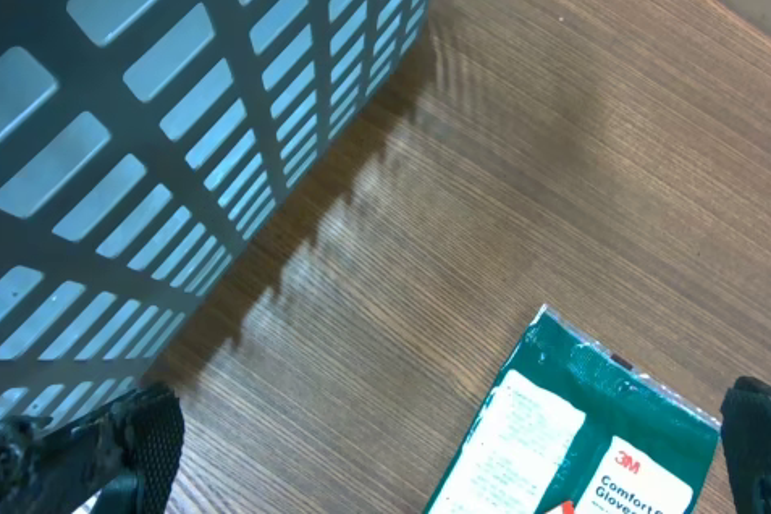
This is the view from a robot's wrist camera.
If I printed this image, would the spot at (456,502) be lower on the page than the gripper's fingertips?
yes

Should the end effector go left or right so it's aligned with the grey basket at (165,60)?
left

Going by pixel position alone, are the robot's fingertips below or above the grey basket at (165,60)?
below

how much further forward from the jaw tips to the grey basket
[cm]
6.1 cm

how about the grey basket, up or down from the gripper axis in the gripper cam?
up

